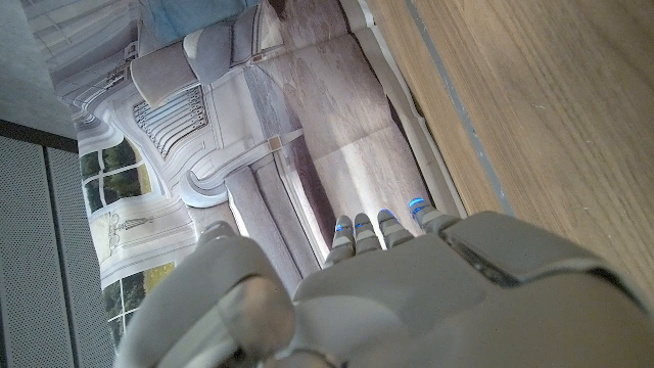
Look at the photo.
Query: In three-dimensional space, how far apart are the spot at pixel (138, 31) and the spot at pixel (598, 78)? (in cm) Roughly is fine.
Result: Approx. 94 centimeters
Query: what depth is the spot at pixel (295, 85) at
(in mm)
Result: Approx. 453 millimeters
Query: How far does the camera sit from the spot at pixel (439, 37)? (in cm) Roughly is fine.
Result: Approx. 29 centimeters
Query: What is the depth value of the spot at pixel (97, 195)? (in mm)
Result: Approx. 614 millimeters
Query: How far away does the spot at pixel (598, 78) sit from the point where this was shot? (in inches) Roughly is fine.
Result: Approx. 6 inches
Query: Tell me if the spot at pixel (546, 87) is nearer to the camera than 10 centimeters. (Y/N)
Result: N
